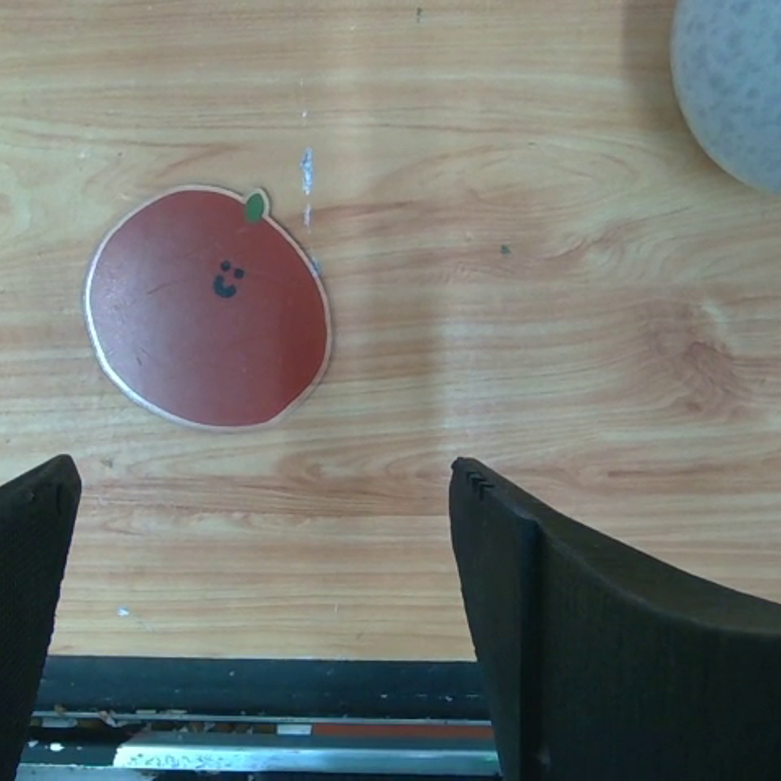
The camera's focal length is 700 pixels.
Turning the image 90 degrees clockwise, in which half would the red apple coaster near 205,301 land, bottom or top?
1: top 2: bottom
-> 1
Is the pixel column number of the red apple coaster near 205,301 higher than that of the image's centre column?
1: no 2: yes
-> 1
